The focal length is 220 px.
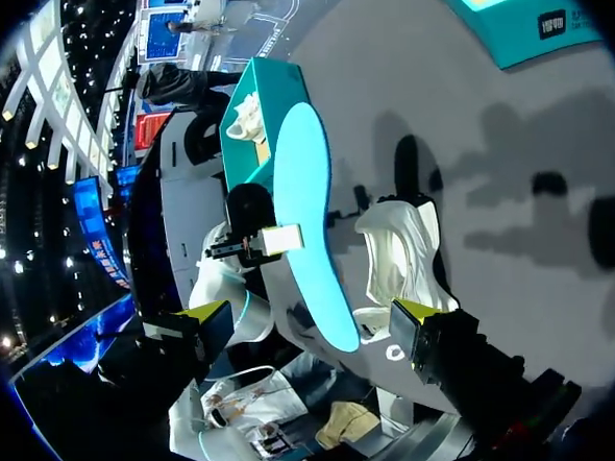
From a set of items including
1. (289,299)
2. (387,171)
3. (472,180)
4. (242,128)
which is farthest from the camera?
(289,299)

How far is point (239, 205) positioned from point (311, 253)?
0.137 meters

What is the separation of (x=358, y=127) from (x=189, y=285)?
2.506m

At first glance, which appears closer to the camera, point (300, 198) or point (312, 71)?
point (300, 198)

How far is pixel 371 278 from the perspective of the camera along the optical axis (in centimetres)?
30.8

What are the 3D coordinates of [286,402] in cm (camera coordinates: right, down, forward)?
(-14.6, 113.7, 113.3)

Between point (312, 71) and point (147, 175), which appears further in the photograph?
point (147, 175)

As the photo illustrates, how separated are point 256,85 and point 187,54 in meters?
6.635

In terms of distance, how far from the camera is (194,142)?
7.855 feet

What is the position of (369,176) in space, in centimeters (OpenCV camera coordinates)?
(11.7, -10.1, 39.6)

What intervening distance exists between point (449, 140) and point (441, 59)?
0.134 meters

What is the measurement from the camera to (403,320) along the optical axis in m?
0.088

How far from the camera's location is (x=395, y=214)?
272mm

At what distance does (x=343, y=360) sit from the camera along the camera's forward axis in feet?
1.933

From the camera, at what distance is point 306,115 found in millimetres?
186

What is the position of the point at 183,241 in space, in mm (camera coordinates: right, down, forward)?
(-1431, 135, 2278)

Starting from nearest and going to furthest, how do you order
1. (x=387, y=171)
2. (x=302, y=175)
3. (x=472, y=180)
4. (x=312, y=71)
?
(x=302, y=175) → (x=472, y=180) → (x=387, y=171) → (x=312, y=71)

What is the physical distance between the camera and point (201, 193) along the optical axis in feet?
8.088

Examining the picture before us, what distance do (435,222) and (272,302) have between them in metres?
0.849

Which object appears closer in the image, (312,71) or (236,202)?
(236,202)

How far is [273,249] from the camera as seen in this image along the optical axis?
20.9cm

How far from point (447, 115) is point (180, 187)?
107.23 inches

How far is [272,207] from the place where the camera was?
0.312m
